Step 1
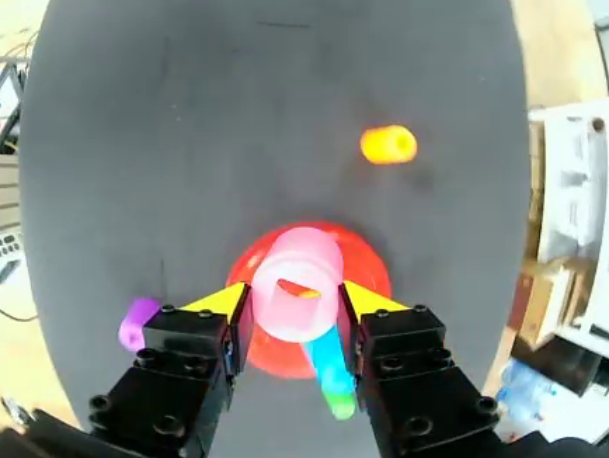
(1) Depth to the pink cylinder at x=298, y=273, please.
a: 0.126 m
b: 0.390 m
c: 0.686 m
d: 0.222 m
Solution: a: 0.126 m
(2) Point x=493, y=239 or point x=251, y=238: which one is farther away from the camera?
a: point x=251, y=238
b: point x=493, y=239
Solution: b: point x=493, y=239
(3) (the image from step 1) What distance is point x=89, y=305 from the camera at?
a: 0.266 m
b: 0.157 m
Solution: a: 0.266 m
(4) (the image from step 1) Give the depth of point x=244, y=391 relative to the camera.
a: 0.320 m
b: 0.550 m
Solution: a: 0.320 m
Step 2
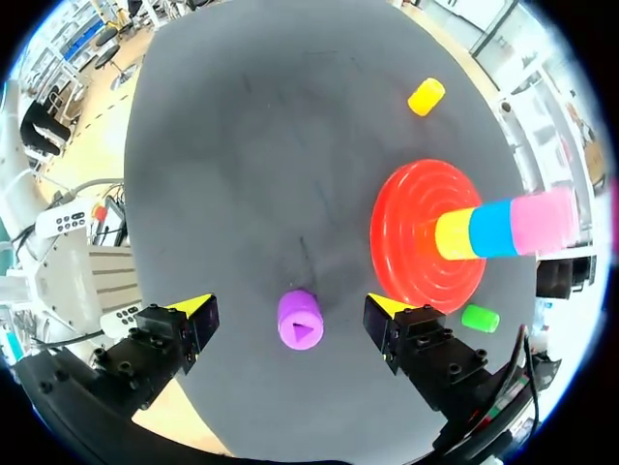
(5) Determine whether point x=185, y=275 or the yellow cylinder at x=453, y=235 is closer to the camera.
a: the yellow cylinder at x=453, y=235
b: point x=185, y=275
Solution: a: the yellow cylinder at x=453, y=235
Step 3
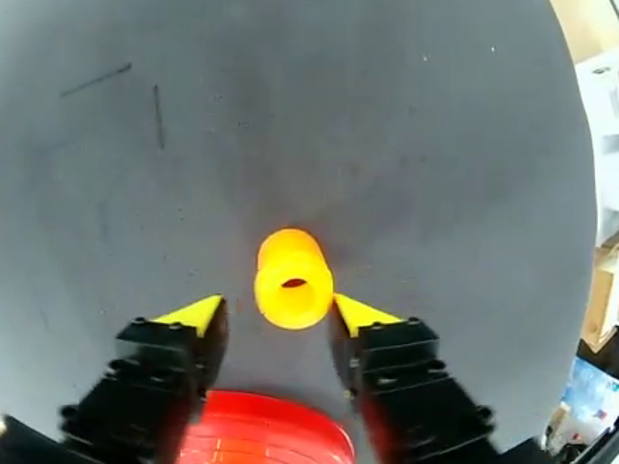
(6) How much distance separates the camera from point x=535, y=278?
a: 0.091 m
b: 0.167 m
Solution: b: 0.167 m
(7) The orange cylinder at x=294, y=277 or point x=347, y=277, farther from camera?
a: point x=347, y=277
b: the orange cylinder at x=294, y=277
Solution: a: point x=347, y=277
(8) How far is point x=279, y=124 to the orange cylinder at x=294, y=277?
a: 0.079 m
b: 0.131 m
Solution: a: 0.079 m
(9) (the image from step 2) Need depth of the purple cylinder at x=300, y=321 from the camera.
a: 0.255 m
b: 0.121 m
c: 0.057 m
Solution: b: 0.121 m
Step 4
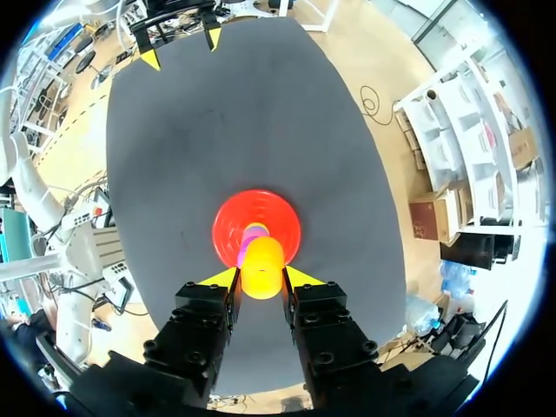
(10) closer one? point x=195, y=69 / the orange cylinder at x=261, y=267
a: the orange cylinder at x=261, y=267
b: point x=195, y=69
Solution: a: the orange cylinder at x=261, y=267
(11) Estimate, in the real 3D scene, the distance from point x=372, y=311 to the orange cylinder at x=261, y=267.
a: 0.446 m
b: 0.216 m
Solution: a: 0.446 m
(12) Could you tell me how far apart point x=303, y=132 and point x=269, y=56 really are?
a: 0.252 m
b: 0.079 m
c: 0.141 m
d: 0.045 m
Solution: a: 0.252 m
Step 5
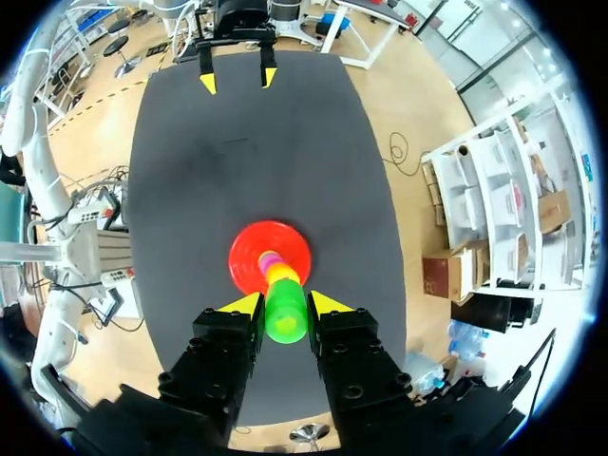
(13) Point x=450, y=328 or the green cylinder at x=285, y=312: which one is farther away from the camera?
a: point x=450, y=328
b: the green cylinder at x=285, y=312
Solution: a: point x=450, y=328
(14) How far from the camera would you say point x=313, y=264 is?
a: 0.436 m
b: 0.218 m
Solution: a: 0.436 m
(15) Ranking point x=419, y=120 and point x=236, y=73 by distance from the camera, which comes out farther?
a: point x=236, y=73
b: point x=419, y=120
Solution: b: point x=419, y=120
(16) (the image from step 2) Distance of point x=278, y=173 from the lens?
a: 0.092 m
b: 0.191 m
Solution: b: 0.191 m
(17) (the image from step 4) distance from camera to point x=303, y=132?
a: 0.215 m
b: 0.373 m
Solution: b: 0.373 m
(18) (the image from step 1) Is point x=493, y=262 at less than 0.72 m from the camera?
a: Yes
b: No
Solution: a: Yes
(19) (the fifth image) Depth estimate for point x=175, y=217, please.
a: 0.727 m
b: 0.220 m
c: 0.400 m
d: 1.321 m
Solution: c: 0.400 m
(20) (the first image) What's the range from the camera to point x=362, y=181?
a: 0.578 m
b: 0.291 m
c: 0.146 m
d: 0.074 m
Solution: b: 0.291 m
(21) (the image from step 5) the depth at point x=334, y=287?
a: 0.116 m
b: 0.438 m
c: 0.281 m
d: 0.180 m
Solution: b: 0.438 m
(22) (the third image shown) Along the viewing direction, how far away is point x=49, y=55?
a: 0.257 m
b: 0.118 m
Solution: b: 0.118 m
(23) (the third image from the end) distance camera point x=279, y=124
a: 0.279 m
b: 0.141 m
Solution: b: 0.141 m
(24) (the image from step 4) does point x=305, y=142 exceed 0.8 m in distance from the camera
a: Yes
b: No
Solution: b: No
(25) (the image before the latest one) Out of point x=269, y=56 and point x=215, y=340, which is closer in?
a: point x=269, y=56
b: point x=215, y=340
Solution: b: point x=215, y=340
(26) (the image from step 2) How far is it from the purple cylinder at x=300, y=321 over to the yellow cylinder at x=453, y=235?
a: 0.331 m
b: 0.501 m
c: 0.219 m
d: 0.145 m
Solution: d: 0.145 m
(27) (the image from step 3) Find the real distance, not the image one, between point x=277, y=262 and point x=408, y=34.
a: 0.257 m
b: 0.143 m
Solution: b: 0.143 m
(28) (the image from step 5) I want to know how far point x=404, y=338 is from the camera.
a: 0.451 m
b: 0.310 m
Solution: a: 0.451 m
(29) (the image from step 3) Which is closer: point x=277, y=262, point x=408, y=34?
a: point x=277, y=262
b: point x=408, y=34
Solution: a: point x=277, y=262
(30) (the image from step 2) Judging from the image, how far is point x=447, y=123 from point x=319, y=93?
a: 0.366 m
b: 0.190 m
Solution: b: 0.190 m
